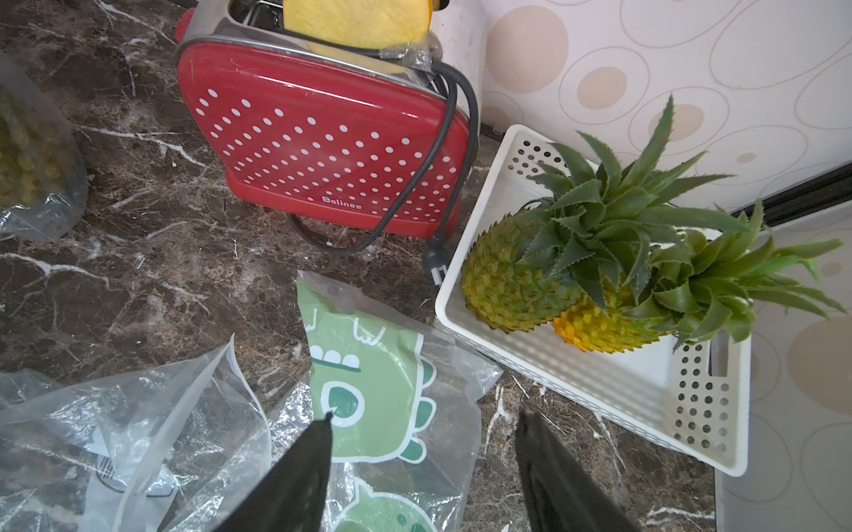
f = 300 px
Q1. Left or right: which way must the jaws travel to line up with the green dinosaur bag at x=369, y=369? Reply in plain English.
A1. To grasp the green dinosaur bag at x=369, y=369, the jaws have to slide left.

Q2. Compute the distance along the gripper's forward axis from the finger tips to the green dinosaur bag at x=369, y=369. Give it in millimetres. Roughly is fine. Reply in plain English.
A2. Only counting the approach direction, the green dinosaur bag at x=369, y=369 is forward of the fingertip plane by 126 millimetres.

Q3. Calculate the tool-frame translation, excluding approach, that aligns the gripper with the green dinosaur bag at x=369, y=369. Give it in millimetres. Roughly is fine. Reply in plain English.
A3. The in-plane displacement from the gripper axis to the green dinosaur bag at x=369, y=369 amounts to 48 millimetres left and 99 millimetres down.

